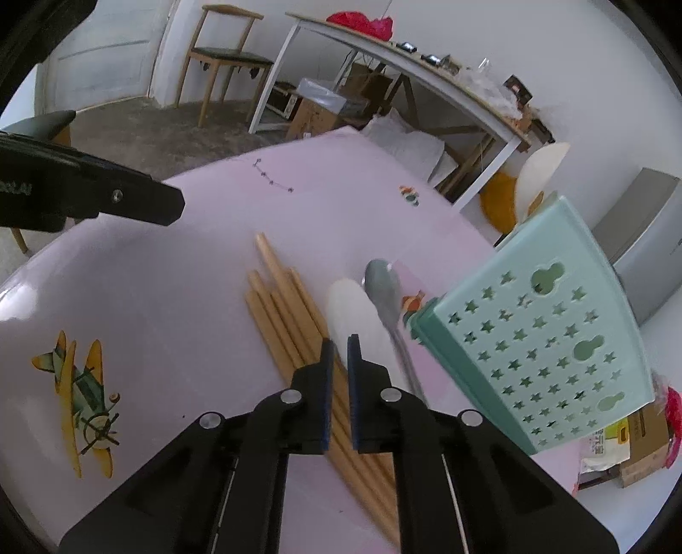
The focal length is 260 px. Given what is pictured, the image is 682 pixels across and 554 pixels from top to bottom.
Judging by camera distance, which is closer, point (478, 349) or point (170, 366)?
point (170, 366)

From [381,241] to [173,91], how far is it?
1715 millimetres

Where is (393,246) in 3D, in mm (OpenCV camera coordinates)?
(55, -34, 253)

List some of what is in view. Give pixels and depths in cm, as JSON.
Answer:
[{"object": "caddy", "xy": [541, 354], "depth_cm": 13.2}, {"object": "chopsticks", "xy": [290, 324], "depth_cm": 14.5}]

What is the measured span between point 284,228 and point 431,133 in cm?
178.3

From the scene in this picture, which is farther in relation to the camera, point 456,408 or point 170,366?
point 456,408

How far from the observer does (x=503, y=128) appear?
616mm

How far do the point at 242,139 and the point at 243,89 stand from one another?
2.236 feet

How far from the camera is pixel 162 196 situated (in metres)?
0.09

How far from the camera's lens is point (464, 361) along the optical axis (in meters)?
0.17

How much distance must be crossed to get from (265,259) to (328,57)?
2.30 m

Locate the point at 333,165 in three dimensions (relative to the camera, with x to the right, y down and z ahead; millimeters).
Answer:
(-6, -145, 306)

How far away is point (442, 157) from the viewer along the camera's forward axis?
1.29m

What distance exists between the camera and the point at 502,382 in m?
0.16

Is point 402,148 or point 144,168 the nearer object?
point 144,168

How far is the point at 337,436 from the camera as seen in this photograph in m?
0.12

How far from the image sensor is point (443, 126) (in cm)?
154.1

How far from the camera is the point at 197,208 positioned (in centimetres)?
16.8
